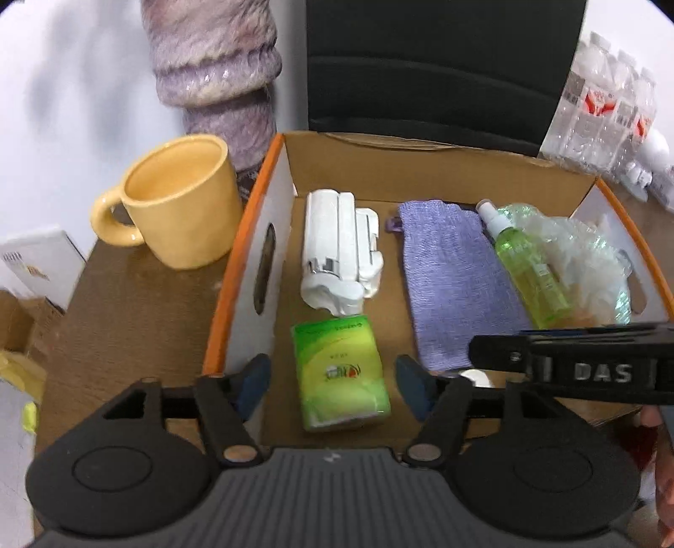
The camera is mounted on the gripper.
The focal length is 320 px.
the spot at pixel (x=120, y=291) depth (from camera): 9.1 inches
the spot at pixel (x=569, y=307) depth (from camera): 7.5 inches
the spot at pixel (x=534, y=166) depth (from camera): 9.1 inches
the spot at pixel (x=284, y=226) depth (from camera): 9.5 inches
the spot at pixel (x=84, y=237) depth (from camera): 20.7 inches
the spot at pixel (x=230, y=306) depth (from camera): 5.7 inches
